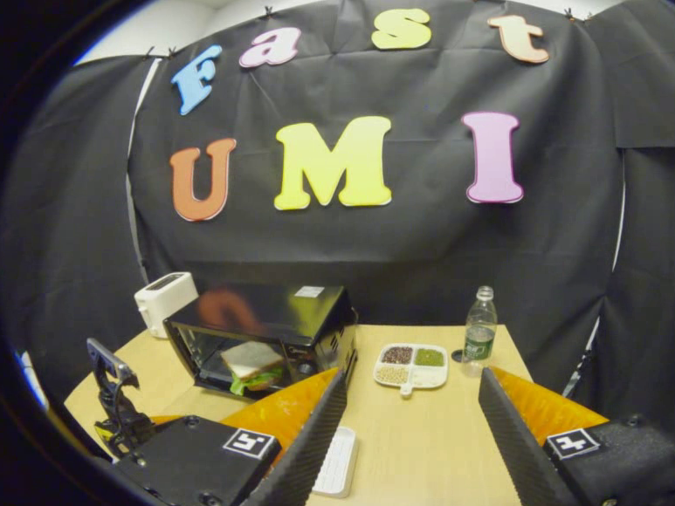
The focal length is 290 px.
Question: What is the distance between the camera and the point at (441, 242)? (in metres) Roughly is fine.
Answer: I'd estimate 0.72 m.

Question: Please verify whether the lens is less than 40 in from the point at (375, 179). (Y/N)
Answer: Y

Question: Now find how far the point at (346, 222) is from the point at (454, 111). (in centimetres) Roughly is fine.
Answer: Straight line: 47 cm.

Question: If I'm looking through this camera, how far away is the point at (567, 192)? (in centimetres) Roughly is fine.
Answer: About 57 cm.

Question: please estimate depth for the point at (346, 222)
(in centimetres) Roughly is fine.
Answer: Depth: 79 cm.

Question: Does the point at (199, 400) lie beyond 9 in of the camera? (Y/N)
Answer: Y

